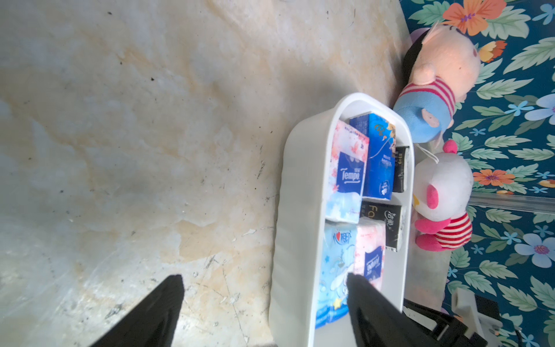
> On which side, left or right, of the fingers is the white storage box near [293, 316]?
right
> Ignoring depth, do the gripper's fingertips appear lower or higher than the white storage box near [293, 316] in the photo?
Higher
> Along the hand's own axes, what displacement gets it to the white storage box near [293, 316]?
Right by 1.9cm, down by 7.1cm and forward by 2.5cm
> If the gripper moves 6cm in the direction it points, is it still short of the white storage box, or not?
No
